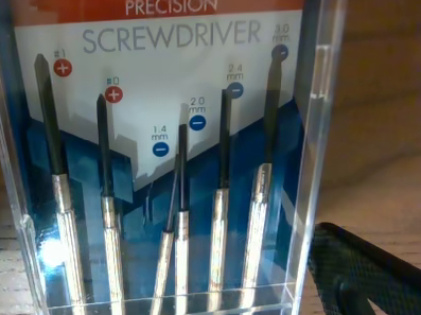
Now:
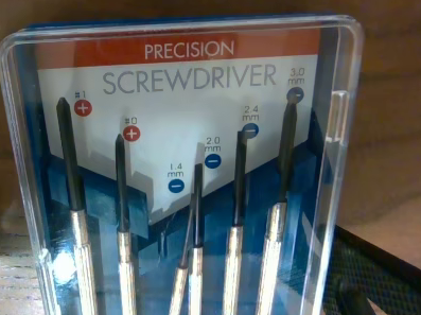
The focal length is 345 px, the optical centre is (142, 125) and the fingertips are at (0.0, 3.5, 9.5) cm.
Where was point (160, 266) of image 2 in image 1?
[146, 232]
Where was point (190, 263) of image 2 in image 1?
[176, 227]
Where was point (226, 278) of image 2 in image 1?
[212, 242]
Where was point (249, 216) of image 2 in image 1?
[234, 181]
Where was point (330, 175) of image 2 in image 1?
[314, 133]
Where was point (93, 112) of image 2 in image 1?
[74, 73]
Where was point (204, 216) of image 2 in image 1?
[189, 179]
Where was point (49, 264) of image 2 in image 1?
[31, 231]
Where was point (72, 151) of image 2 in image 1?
[52, 112]
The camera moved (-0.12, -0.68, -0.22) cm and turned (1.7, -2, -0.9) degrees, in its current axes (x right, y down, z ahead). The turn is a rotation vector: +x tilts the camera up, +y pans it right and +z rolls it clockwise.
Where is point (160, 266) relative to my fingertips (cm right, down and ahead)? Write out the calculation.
Same point in image 1: (146, 232)
Lens distortion: small
Without the rotation = (146, 232) rotated by (-1.7, 2, 0.9) degrees = (156, 244)
Parallax in y = 244 - 266 = -22 px
Pixels from centre = 244 - 125 = 119 px
Depth = (focal length * move down - pixels from centre * move ahead) / parallax = (345 * (-0.68) - 119 * (-0.22)) / (-22) = (-234.6 - (-26.18)) / (-22) = -208.42 / (-22) = 9.5 cm
Right of the camera = (x - centre x) * depth / focal length = (160 - 142) * 9.5 / 345 = 0.5 cm
Down from the camera = (y - centre y) * depth / focal length = (266 - 125) * 9.5 / 345 = 3.9 cm
From the fingertips = (right, down, depth) - fingertips = (0.5, 3.9, 9.5) - (0.0, 3.5, 9.5) = (0.5, 0.4, 0.0) cm
Would the fingertips close on that exact spot? yes
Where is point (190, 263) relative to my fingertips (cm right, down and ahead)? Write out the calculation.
Same point in image 1: (176, 227)
Lens distortion: small
Without the rotation = (176, 227) rotated by (-1.7, 2, 0.9) degrees = (187, 239)
Parallax in y = 239 - 263 = -24 px
Pixels from centre = 239 - 125 = 114 px
Depth = (focal length * move down - pixels from centre * move ahead) / parallax = (345 * (-0.68) - 114 * (-0.22)) / (-24) = (-234.6 - (-25.08)) / (-24) = -209.52 / (-24) = 8.7 cm
Right of the camera = (x - centre x) * depth / focal length = (190 - 142) * 8.7 / 345 = 1.2 cm
Down from the camera = (y - centre y) * depth / focal length = (263 - 125) * 8.7 / 345 = 3.5 cm
From the fingertips = (right, down, depth) - fingertips = (1.2, 3.5, 8.7) - (0.0, 3.5, 9.5) = (1.2, 0.0, -0.8) cm
Would the fingertips close on that exact spot? yes
